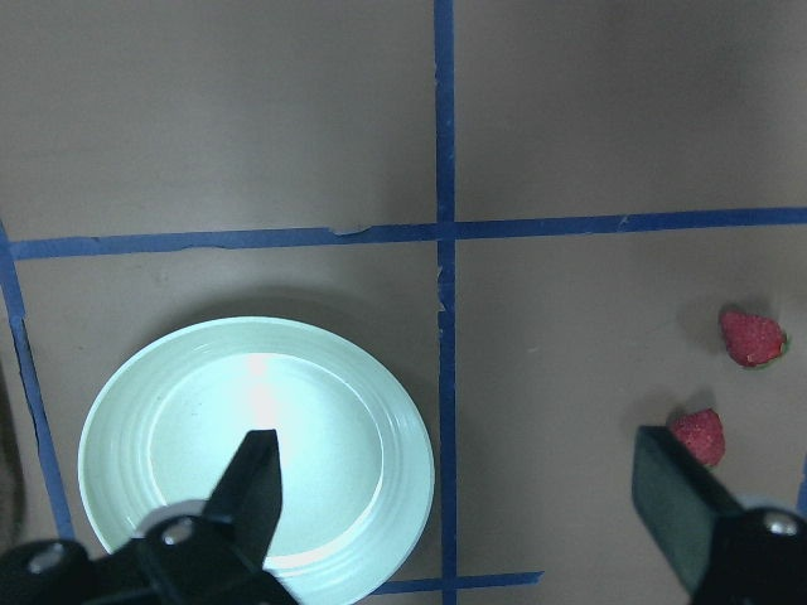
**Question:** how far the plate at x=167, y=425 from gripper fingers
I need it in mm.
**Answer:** 238

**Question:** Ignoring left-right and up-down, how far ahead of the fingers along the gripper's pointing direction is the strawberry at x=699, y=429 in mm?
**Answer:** 177

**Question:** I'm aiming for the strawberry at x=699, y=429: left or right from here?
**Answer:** right

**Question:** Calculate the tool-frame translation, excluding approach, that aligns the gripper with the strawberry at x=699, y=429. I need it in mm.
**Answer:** right: 152 / down: 73

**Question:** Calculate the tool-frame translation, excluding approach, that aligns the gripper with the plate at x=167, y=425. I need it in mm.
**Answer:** left: 157 / down: 69

